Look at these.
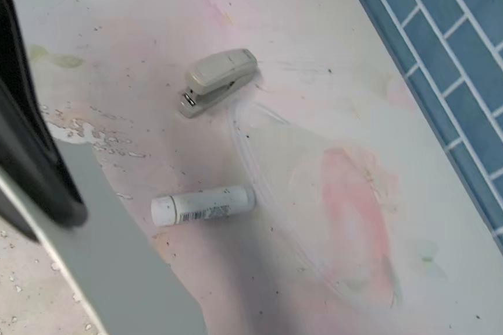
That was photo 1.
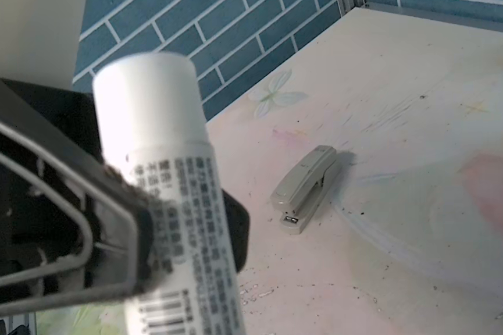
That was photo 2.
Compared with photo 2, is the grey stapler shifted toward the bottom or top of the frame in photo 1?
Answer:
top
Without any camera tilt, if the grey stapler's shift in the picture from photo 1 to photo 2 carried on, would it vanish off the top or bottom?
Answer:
bottom
